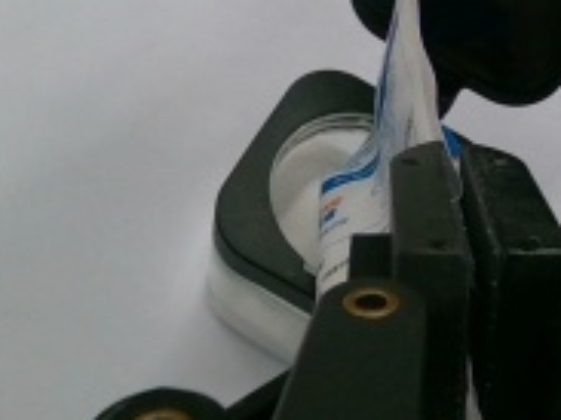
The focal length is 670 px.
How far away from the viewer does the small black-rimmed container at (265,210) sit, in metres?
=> 0.190 metres or so.
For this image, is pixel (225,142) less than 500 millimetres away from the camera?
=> yes
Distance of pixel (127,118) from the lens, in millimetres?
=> 288 millimetres from the camera.
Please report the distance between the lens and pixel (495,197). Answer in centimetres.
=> Pixel (495,197) sits about 9.1 centimetres away.
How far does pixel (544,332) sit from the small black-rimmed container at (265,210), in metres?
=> It's about 0.118 metres.
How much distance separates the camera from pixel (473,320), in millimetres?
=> The camera is 85 millimetres from pixel (473,320).
